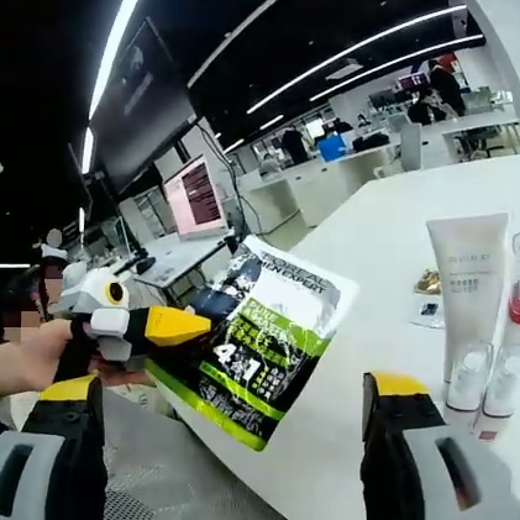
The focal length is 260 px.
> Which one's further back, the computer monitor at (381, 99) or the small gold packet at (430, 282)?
computer monitor
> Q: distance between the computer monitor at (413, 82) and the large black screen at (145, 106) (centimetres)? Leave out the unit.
512.4
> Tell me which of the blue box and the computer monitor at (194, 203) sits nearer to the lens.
computer monitor
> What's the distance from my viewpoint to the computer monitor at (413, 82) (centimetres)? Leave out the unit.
298.3
